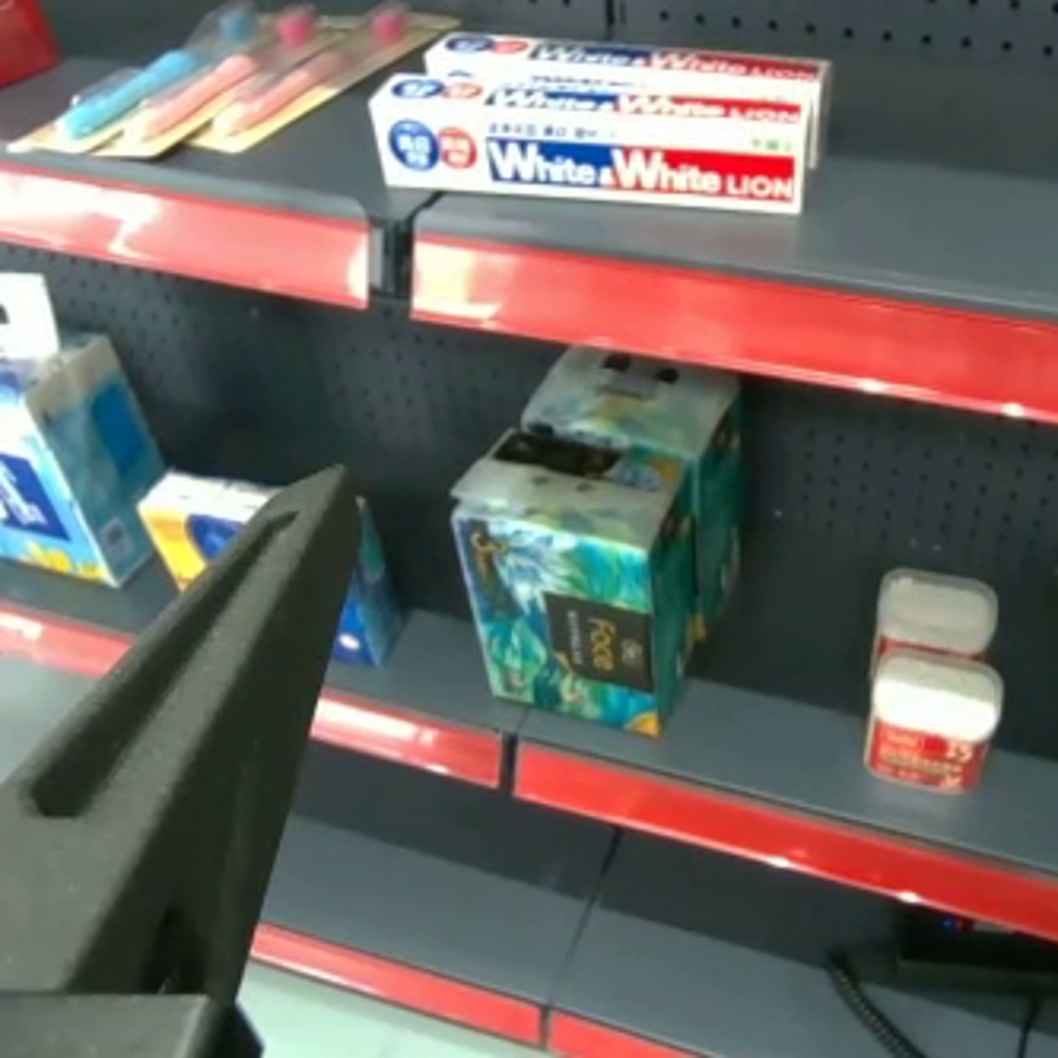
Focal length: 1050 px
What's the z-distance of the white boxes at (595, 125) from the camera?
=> 48 centimetres
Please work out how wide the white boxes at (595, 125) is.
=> 5 centimetres
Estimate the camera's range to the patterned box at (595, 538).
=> 62 centimetres
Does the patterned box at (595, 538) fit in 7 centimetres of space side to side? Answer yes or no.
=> no
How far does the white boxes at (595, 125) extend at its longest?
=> 20 centimetres
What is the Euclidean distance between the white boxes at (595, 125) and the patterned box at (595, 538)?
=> 24 centimetres
